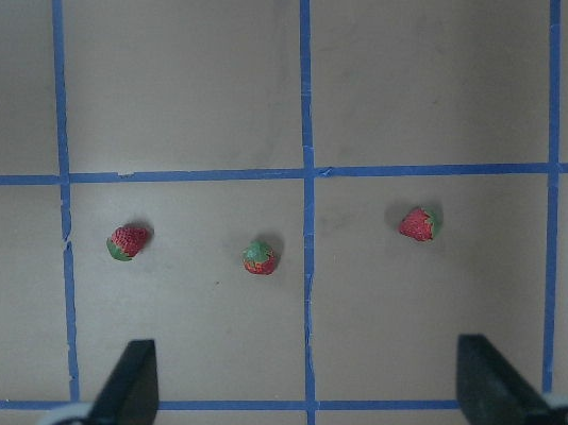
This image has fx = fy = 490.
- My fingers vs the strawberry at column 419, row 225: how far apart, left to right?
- Close to 126 mm to the right.
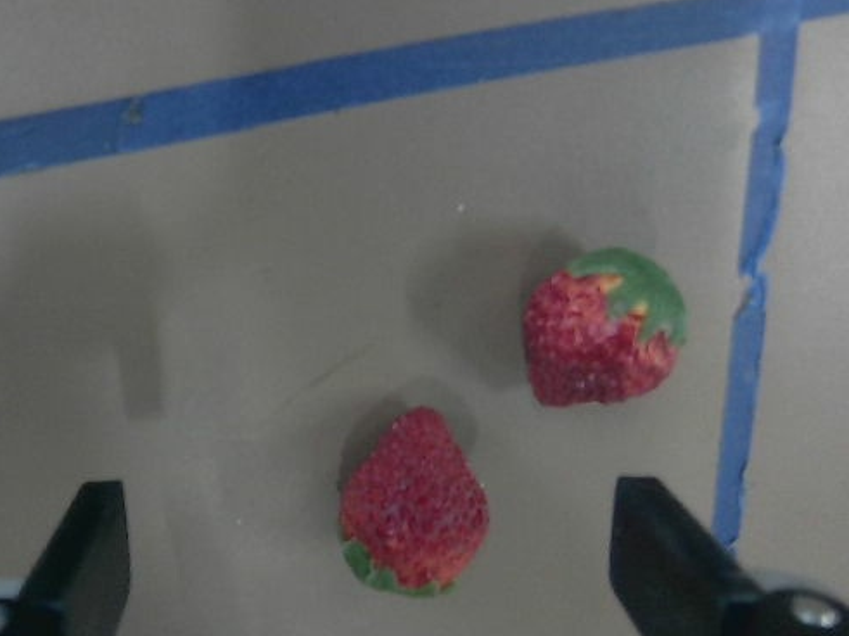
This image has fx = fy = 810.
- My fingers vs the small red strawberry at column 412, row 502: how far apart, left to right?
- Close to 10 mm to the right.
